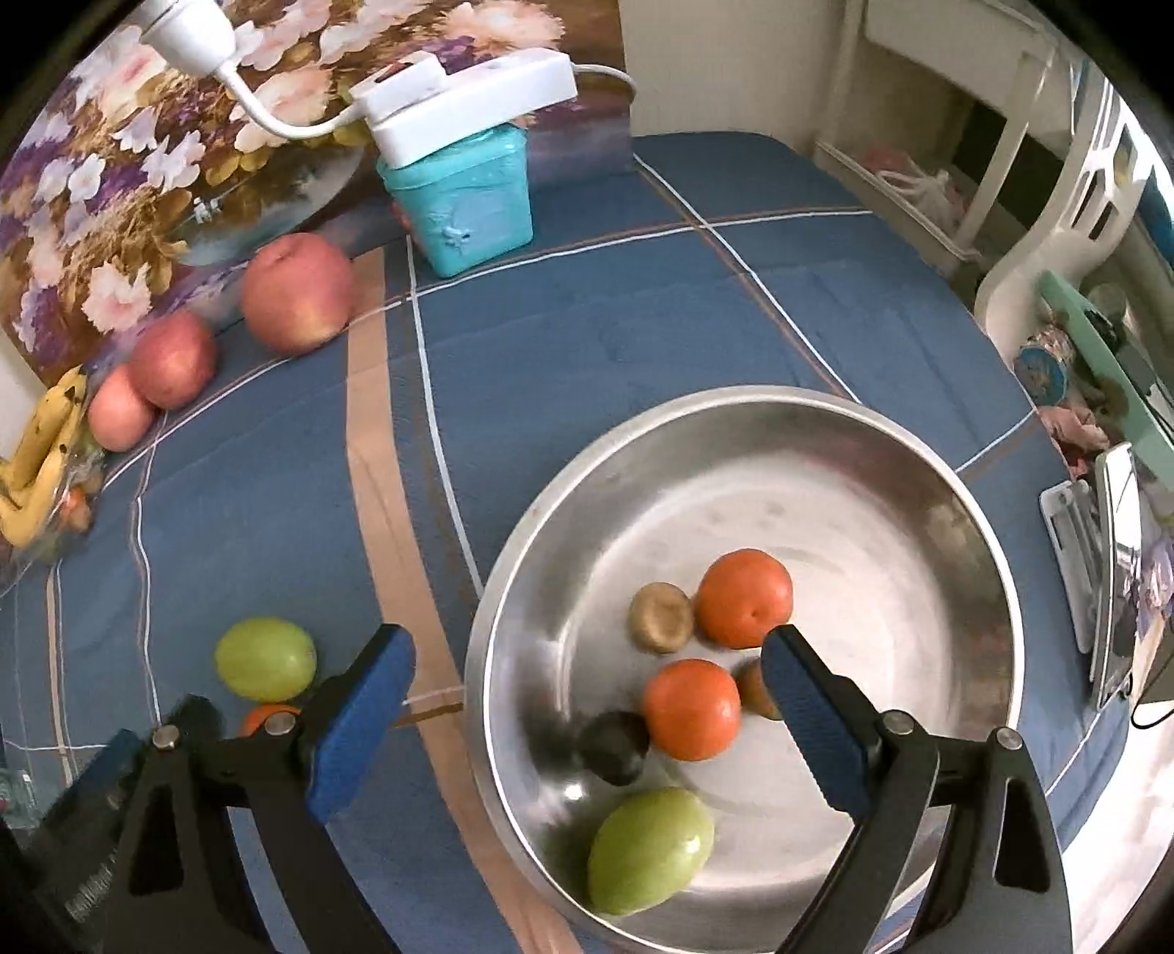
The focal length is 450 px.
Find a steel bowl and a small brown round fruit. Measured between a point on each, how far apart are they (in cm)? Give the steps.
Steel bowl: at (907, 601), depth: about 16.5 cm
Small brown round fruit: at (658, 614), depth: about 15.4 cm
Gap across the image: about 12.2 cm
Depth gap = 16.5 - 15.4 = 1.1 cm
Distance = sqrt(gap across the image^2 + depth gap^2) = sqrt(12.2^2 + 1.1^2) = 12.2 cm
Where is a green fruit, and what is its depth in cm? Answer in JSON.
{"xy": [266, 660], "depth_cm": 14.3}
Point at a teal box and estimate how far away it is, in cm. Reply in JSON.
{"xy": [462, 200], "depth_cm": 20.6}
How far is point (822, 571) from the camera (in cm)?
17.5
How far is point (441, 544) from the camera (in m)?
0.18
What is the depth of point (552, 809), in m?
0.14
